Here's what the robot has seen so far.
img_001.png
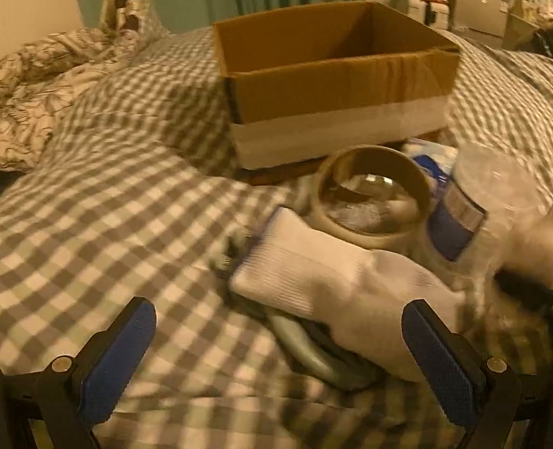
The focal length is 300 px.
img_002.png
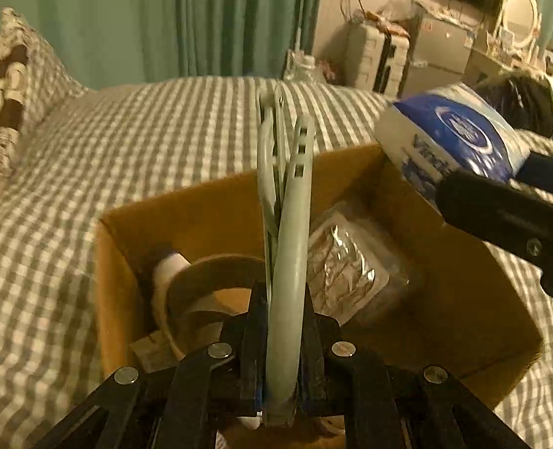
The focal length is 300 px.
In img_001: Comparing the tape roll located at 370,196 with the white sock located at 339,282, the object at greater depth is the tape roll.
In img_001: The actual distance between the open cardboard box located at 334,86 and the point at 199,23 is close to 145.9 centimeters.
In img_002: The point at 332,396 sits 6.7 centimeters from the camera.
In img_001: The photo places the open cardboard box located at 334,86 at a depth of 20.6 centimeters.
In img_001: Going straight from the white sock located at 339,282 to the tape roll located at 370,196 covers 8.3 centimeters.
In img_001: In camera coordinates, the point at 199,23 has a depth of 125.2 centimeters.
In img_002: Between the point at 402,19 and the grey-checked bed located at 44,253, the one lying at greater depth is the point at 402,19.
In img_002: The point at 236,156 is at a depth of 33.8 centimeters.
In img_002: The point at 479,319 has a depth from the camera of 16.0 centimeters.
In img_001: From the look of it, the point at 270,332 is 16.2 centimeters from the camera.
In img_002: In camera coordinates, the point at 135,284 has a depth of 18.9 centimeters.
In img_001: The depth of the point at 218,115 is 33.3 centimeters.
